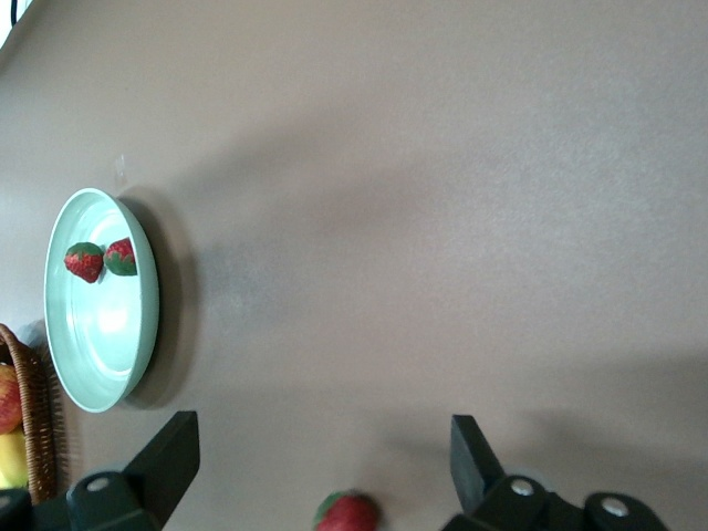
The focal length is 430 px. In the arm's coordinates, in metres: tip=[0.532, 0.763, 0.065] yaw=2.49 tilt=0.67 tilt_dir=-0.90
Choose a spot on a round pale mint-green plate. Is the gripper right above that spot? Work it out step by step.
Round pale mint-green plate: pixel (102, 323)
Going straight down, the gripper lands at: (414, 387)
Error right in the image ≈ -0.321 m
Error up in the image ≈ 0.020 m
Image right, in the arm's axes = (cos(yaw), sin(yaw)) = (cos(2.49), sin(2.49)) = (-0.795, 0.606)
Image up, in the arm's axes = (-sin(yaw), cos(yaw)) = (-0.606, -0.795)
Move = error right · image right + error up · image up = -0.321 · (-0.795, 0.606) + 0.020 · (-0.606, -0.795) = (0.243, -0.210) m
Target = tip + move = (0.532, 0.763) + (0.243, -0.210) = (0.775, 0.553) m
Length of the move = √(0.243² + (-0.210)²) = 0.321 m
Lined up (within 0.02 m)? 0.321 ≥ 0.02, so no
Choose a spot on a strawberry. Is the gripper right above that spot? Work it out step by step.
Strawberry: pixel (82, 260)
Going straight down, the gripper lands at: (414, 387)
Error right in the image ≈ -0.314 m
Error up in the image ≈ 0.077 m
Image right, in the arm's axes = (cos(yaw), sin(yaw)) = (cos(2.49), sin(2.49)) = (-0.795, 0.606)
Image up, in the arm's axes = (-sin(yaw), cos(yaw)) = (-0.606, -0.795)
Move = error right · image right + error up · image up = -0.314 · (-0.795, 0.606) + 0.077 · (-0.606, -0.795) = (0.203, -0.251) m
Target = tip + move = (0.532, 0.763) + (0.203, -0.251) = (0.735, 0.512) m
Length of the move = √(0.203² + (-0.251)²) = 0.323 m
Lined up (within 0.02 m)? 0.323 ≥ 0.02, so no
